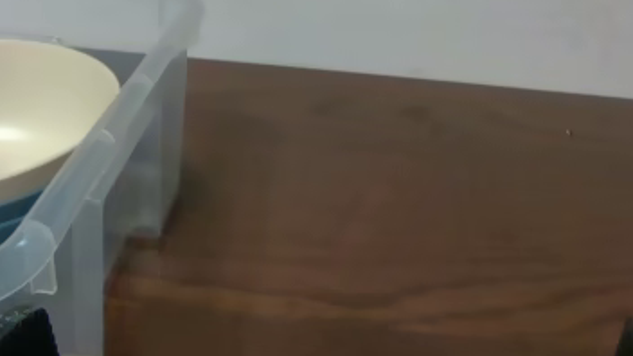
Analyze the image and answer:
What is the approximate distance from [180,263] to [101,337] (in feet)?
0.267

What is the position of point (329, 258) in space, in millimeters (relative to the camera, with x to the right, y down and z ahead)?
(9, 50, 371)

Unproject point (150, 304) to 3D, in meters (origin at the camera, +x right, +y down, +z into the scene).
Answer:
(-0.092, 0.070, 0.328)

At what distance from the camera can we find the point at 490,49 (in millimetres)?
598

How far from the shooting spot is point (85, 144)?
0.685 feet

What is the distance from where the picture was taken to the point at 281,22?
1.936 feet

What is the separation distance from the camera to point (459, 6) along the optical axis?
0.573 m

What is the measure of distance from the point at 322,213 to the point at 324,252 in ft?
0.138

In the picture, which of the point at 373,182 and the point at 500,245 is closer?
the point at 500,245

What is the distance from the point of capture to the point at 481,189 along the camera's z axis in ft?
1.478

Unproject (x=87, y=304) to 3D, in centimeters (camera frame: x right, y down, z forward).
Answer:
(-10.2, 5.6, 26.3)

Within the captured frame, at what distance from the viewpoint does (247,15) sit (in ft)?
1.924

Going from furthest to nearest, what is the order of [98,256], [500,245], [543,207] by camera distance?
[543,207], [500,245], [98,256]

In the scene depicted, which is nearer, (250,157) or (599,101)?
(250,157)

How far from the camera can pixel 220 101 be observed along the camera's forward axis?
1.781ft

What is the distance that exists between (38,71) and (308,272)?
0.681 feet

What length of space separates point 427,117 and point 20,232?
431mm

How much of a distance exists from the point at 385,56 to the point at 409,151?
0.515 ft

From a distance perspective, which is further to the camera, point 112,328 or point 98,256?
point 112,328

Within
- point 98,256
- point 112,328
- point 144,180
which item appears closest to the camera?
point 98,256

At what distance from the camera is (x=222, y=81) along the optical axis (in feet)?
1.909

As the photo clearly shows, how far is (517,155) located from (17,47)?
1.276ft

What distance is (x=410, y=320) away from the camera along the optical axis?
33.2cm
